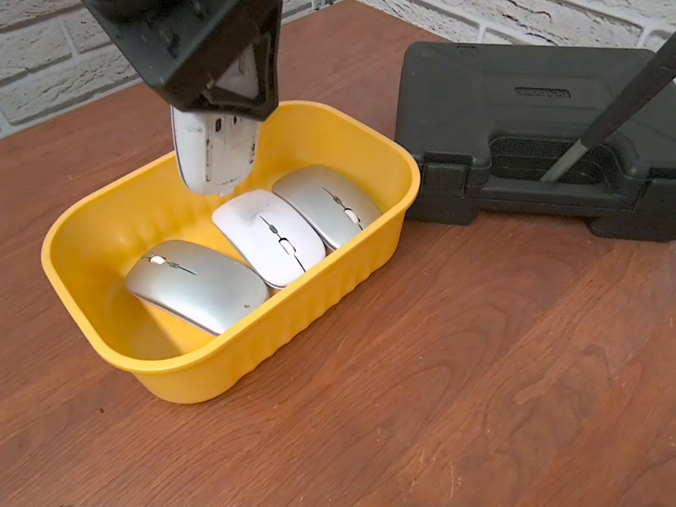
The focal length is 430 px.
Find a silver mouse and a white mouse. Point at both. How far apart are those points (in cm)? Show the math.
Silver mouse: pixel (189, 279), depth ≈ 30.8 cm
White mouse: pixel (275, 239), depth ≈ 32.7 cm
Offset across the image ≈ 6.6 cm
Depth offset = 32.7 − 30.8 = 1.9 cm
Total distance = √(offset across the image² + depth offset²) = √(6.6² + 1.9²) = 6.9 cm
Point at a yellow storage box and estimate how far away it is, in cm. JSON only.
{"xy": [142, 212], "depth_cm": 33.5}
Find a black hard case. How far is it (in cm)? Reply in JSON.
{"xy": [494, 105], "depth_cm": 36.2}
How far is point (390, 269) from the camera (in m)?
0.336
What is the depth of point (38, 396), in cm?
28.6
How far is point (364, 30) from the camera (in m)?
0.584
